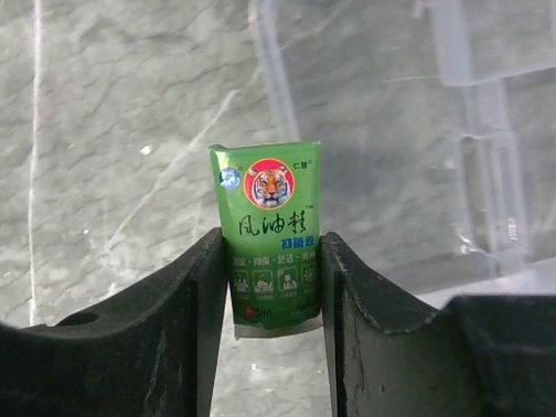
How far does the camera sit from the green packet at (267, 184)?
Approximately 5.1 in.
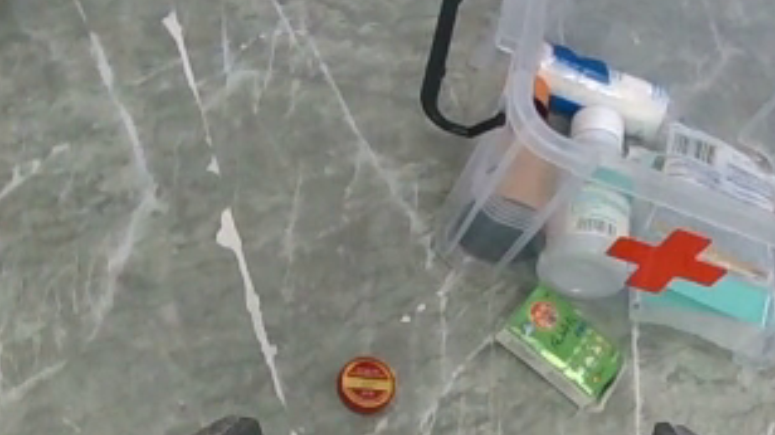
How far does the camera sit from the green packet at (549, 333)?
Approximately 18.9 in.
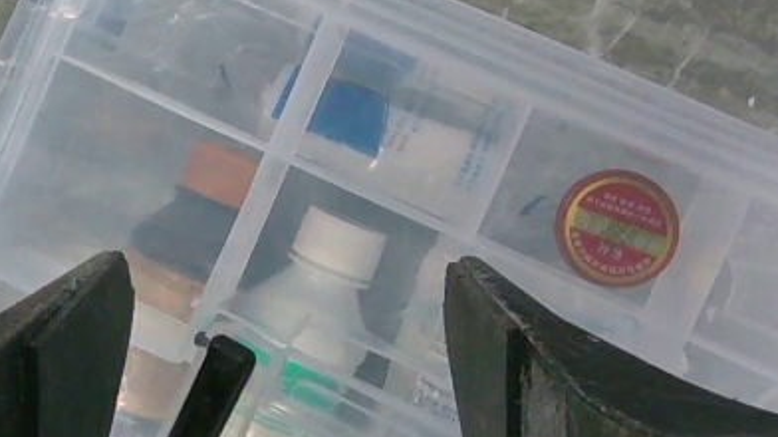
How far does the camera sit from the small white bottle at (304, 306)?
Approximately 6.3 in.
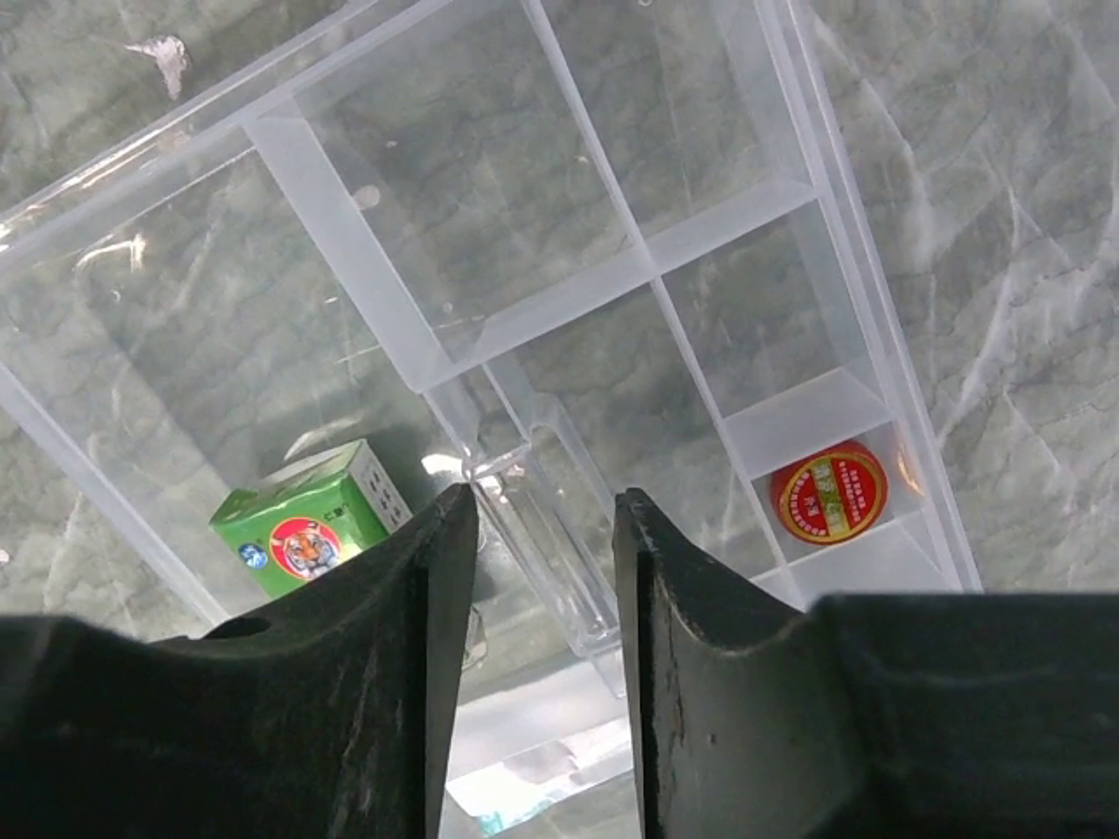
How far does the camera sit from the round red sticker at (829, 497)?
Approximately 6.2 in.
